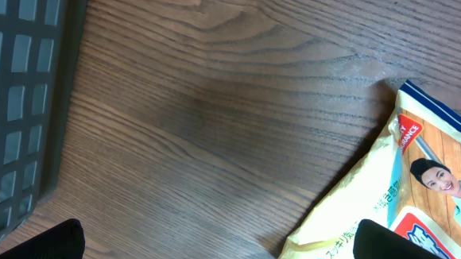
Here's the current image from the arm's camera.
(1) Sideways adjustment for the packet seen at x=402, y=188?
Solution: right: 143 millimetres
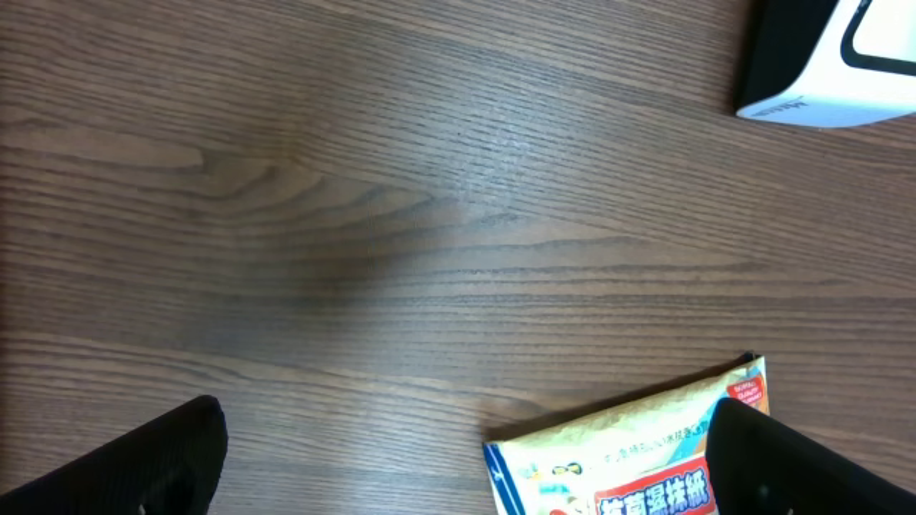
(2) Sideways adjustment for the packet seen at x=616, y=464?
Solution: right: 106 millimetres
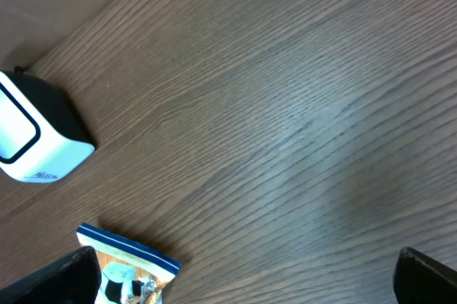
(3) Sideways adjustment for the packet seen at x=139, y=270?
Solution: left: 116 millimetres
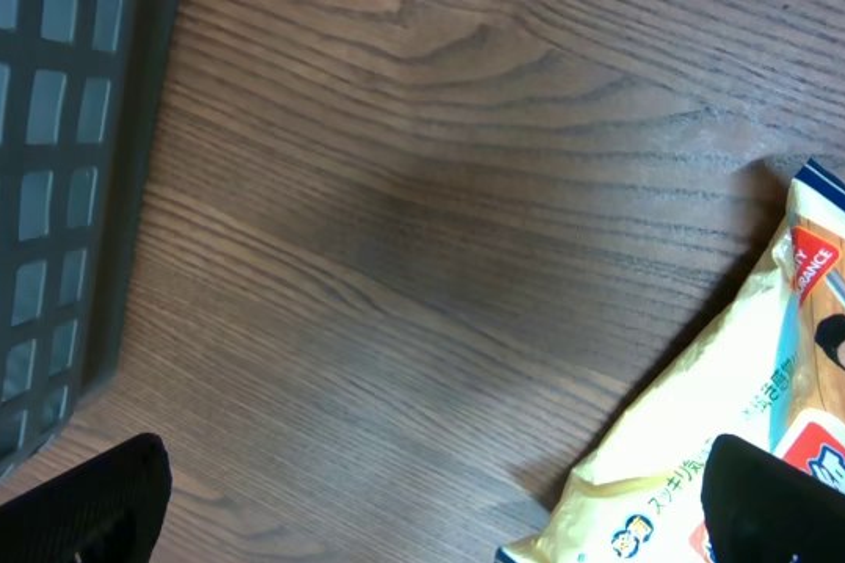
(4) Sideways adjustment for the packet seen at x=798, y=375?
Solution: right: 139 millimetres
